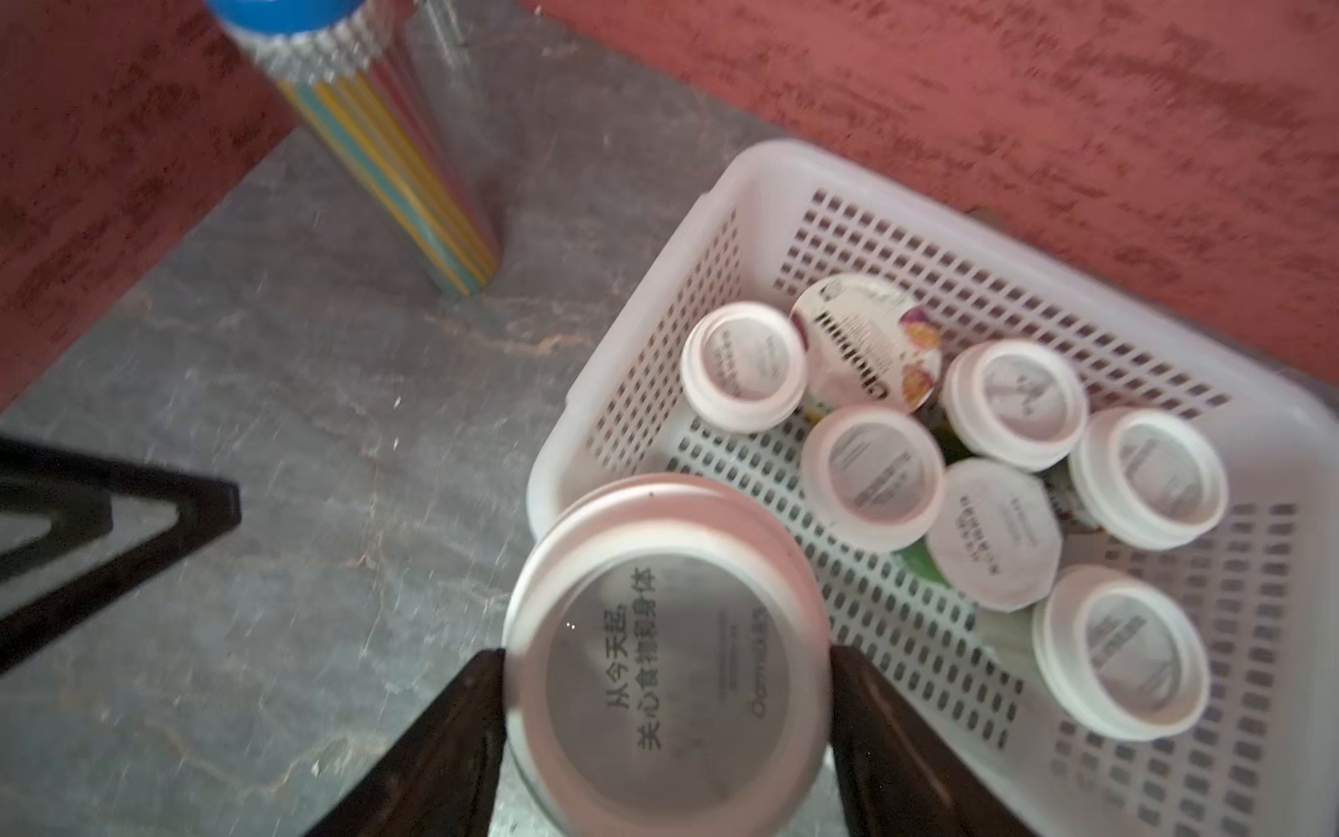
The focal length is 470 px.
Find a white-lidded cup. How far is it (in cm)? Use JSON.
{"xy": [741, 364], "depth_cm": 27.0}
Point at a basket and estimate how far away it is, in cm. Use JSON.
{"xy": [797, 216], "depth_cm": 30.7}
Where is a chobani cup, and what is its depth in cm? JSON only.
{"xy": [872, 338], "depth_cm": 29.7}
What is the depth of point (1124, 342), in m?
0.26
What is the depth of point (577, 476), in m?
0.23
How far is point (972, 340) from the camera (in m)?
0.31
